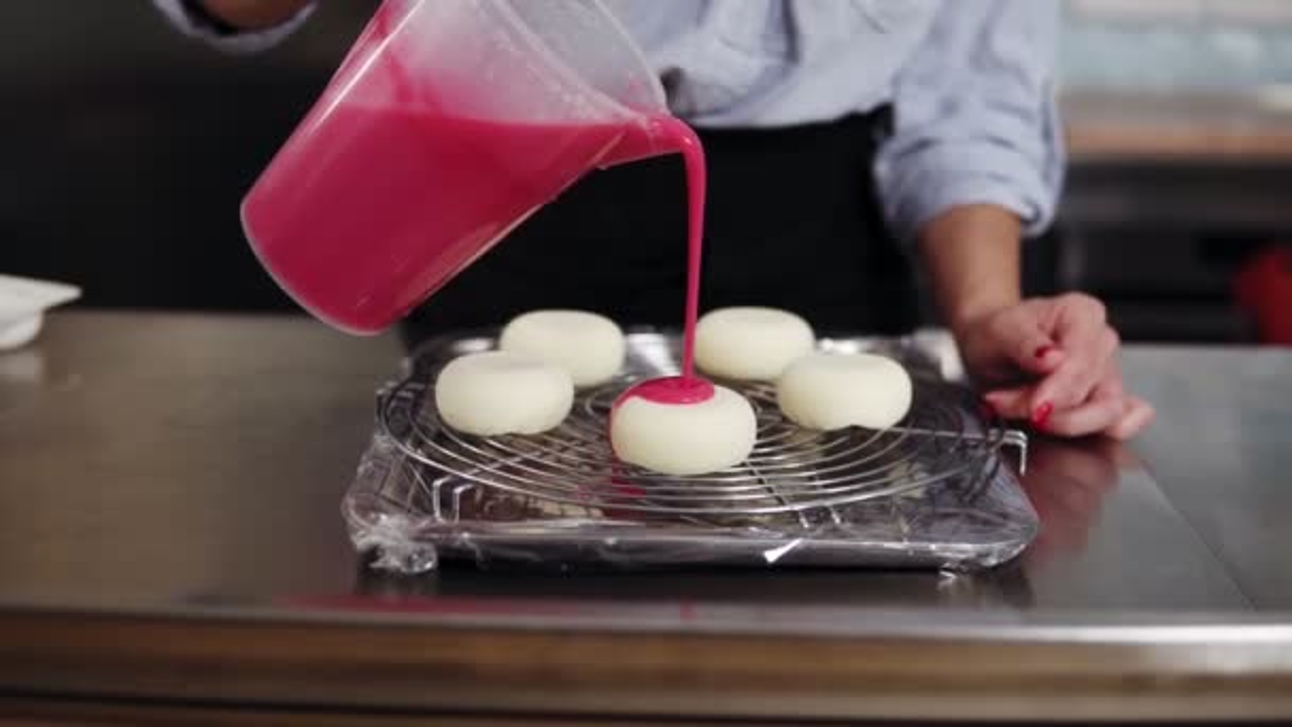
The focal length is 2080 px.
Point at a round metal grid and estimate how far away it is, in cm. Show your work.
Position in the image: (742, 487)
Opposite edges: (379, 424), (1016, 443)
Span in pixels = √((1016 - 379)² + (443 - 424)²) = 637 px
Actual span ≈ 31.6 cm
Distance = focal length × actual span / span in pixels = 2080 × 31.6 / 637 = 103.2 cm
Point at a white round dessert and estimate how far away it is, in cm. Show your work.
Position in the image: (685, 432)
Opposite edges: (610, 434), (757, 432)
Span in pixels = √((757 - 610)² + (434 - 432)²) = 147 px
Actual span ≈ 7.1 cm
Distance = focal length × actual span / span in pixels = 2080 × 7.1 / 147 = 100.5 cm
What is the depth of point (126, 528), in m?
0.98
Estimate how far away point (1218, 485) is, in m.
1.10
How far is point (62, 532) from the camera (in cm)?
96.9
